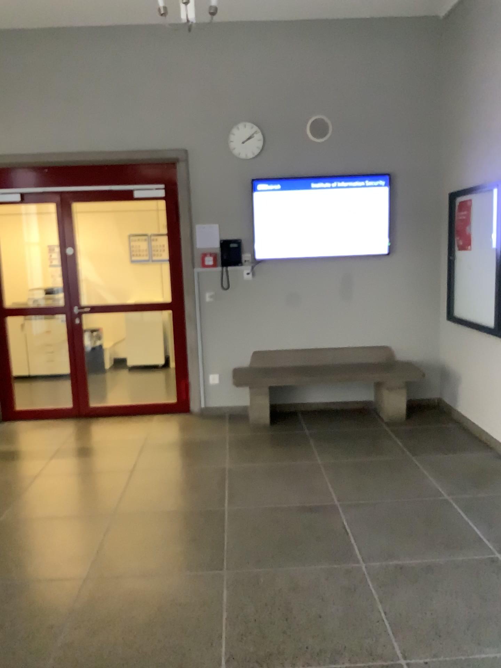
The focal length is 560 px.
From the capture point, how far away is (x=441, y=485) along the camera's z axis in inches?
144

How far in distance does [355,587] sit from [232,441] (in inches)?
84.8

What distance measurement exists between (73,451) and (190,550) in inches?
74.2

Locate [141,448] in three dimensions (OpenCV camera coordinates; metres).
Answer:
(-0.88, 0.99, 4.53)

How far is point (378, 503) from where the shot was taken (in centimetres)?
344

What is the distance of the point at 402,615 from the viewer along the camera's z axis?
2.41m

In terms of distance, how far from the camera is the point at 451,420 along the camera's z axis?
15.5 ft

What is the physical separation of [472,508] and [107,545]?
2.12 meters

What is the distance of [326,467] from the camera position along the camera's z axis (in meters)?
4.03

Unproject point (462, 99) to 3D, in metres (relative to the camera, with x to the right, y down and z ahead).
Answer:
(1.79, -1.91, 4.71)

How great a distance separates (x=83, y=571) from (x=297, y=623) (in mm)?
1122

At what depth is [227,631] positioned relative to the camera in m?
2.37

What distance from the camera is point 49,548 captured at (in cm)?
306

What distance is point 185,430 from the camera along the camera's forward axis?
4.97 meters

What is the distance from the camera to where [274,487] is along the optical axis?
3721mm

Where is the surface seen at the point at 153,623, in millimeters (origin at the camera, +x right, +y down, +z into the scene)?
(-413, 1284, 2420)
